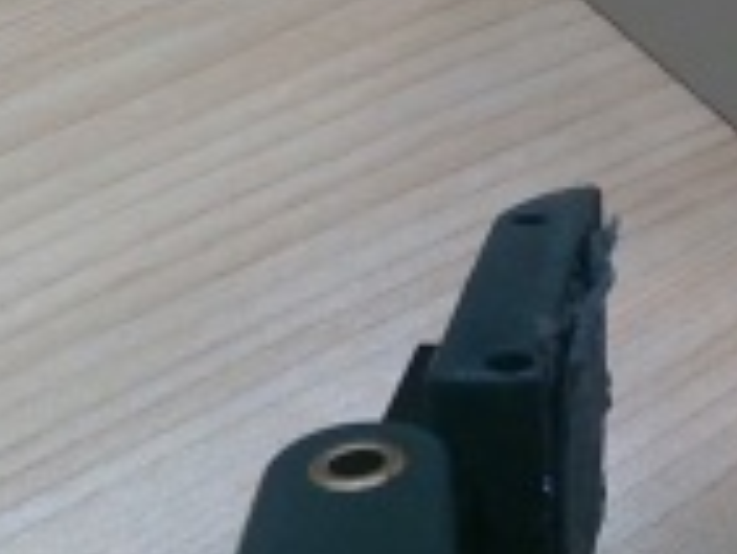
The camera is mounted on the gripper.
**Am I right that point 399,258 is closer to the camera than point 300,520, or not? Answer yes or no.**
No

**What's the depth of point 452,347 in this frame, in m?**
0.079m

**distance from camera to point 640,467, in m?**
0.141m

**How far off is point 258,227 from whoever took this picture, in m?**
0.176m

